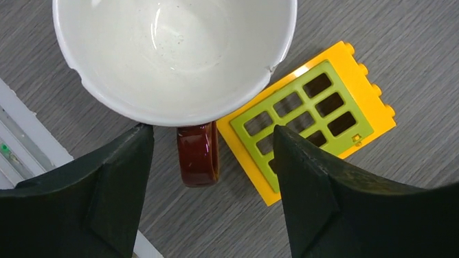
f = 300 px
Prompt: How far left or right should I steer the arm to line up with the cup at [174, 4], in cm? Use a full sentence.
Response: To be in line with the cup at [174, 4], the fingertips should slide 2.6 centimetres left.

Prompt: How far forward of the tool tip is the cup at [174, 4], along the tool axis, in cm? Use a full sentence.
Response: The fingertips would draw level with the cup at [174, 4] after a forward move of 8.9 centimetres.

